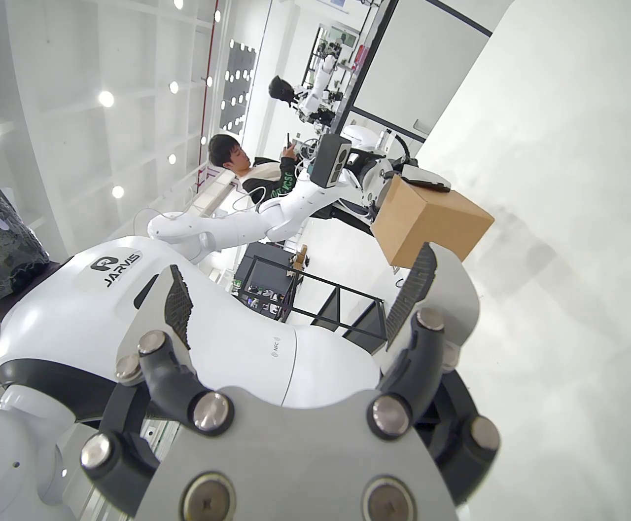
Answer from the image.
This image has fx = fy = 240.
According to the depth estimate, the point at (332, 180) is 0.331 m from the camera.
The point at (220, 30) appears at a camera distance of 5.360 m.
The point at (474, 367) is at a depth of 0.303 m.
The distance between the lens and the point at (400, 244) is 0.251 m.
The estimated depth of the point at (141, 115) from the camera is 4.489 m.
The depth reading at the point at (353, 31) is 5.079 m.
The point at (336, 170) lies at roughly 0.325 m from the camera.
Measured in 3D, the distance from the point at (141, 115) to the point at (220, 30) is 2.984 m.
